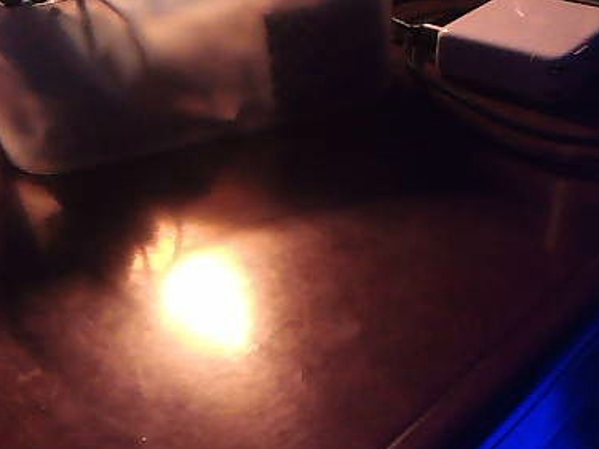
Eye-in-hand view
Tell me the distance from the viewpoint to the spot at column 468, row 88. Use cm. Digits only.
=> 41.8
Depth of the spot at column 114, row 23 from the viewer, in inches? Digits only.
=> 13.4
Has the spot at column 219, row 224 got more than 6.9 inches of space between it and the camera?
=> yes
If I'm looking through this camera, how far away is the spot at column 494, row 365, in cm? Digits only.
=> 24.9
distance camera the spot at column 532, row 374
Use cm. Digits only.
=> 25.1
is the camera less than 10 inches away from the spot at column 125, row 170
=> no
